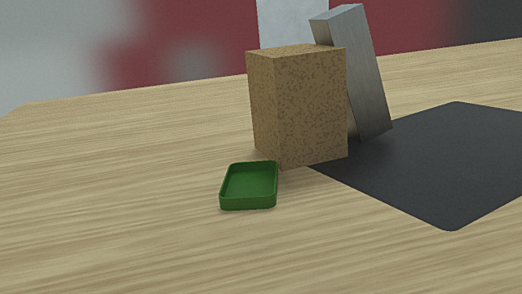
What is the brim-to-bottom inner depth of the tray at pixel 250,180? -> 1 cm
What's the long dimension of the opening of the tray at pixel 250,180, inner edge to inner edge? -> 8 cm
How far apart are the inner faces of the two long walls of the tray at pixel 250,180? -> 5 cm
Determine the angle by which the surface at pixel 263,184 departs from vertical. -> 90°
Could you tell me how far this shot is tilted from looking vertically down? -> 71°
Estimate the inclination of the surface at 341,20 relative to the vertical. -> 0°
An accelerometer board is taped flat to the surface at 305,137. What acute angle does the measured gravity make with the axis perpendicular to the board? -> 90°
